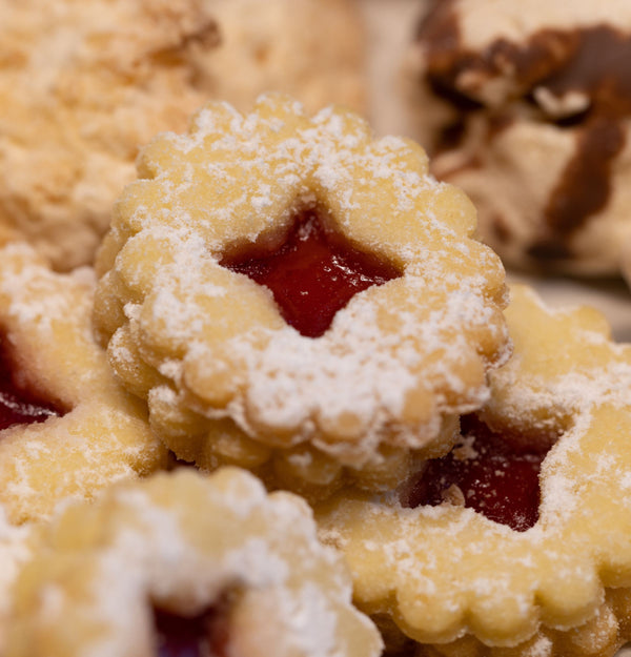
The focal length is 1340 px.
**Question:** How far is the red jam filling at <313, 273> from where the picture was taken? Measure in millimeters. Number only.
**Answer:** 152

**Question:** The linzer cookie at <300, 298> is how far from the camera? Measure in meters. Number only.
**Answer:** 0.149

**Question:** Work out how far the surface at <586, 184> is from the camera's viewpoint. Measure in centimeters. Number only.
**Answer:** 19.8

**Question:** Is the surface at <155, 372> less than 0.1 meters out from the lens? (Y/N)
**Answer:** N

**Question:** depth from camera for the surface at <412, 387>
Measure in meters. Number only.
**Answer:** 0.139

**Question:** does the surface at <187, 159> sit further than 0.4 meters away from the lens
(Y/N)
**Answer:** N

